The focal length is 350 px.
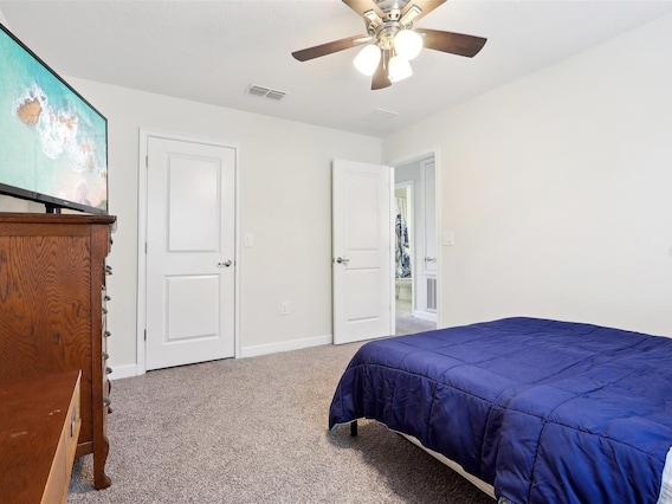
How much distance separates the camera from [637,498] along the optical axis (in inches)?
30.8

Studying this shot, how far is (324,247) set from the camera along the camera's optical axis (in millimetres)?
3872

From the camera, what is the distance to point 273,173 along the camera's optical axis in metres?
3.57

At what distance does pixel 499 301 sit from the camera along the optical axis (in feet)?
9.70

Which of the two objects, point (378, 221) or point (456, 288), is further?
point (378, 221)

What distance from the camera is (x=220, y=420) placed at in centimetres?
210

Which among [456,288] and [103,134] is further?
[456,288]

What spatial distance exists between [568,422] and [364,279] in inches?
122

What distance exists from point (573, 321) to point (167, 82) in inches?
139

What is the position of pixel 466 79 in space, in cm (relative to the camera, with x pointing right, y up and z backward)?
(104, 137, -283)

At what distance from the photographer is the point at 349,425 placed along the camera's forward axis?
2003 mm

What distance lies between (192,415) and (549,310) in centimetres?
256

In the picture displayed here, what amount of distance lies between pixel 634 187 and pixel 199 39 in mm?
2884

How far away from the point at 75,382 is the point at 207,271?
2.30 meters

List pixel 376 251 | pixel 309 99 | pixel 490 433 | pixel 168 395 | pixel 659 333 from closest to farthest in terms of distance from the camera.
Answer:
pixel 490 433, pixel 659 333, pixel 168 395, pixel 309 99, pixel 376 251

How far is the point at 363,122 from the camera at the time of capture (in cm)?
374

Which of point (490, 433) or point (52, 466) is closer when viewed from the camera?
point (52, 466)

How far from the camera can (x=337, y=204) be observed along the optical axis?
383 cm

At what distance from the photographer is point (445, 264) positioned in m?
3.41

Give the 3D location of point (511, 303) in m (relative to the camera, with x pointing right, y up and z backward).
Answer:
(1.42, -0.42, -2.87)

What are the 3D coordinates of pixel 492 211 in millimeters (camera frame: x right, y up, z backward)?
(1335, 348, -3020)

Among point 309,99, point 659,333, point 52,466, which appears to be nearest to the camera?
point 52,466

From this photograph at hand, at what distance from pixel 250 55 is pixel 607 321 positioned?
2.97 m
